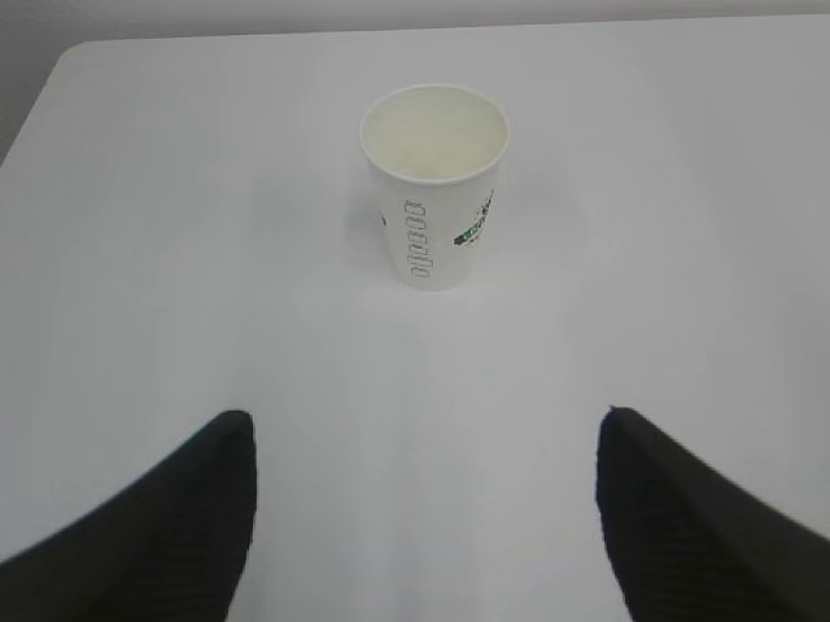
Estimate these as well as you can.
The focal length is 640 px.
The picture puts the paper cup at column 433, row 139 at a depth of 16.0 inches.
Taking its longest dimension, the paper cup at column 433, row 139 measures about 4.9 inches.
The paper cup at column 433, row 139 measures 2.9 inches across.
